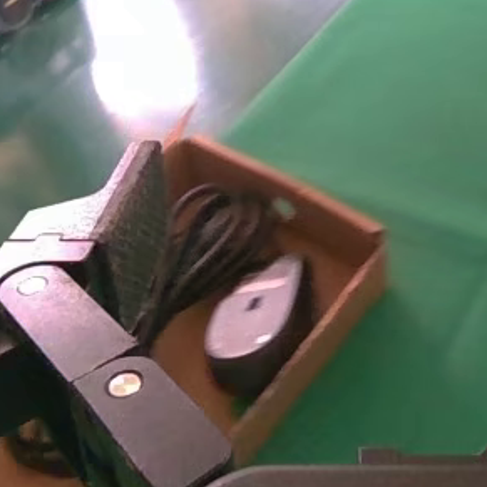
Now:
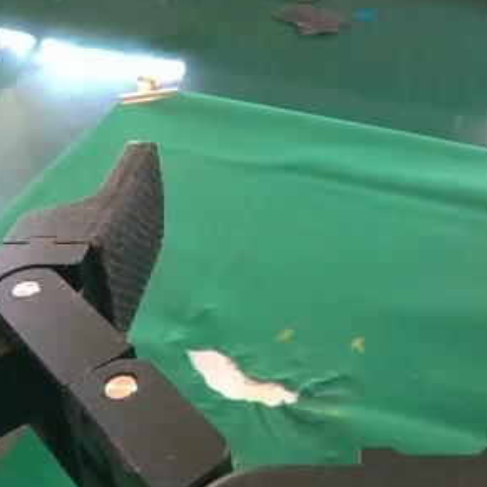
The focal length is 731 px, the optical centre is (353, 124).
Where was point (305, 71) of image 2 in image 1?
out of view
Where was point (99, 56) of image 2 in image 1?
out of view
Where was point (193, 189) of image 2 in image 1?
out of view
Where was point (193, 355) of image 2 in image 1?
out of view
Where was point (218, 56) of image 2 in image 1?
out of view
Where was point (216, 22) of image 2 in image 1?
out of view
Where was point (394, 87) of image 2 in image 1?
out of view
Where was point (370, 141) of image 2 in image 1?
out of view
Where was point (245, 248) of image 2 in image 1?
out of view
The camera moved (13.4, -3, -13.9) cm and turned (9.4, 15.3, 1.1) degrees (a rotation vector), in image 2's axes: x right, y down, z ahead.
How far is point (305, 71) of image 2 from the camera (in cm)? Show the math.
Same point in image 1: out of view, so can't triangulate
Depth by eye ≈ 253.2 cm
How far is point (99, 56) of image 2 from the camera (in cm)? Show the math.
Same point in image 1: out of view, so can't triangulate
Depth by eye ≈ 257.9 cm
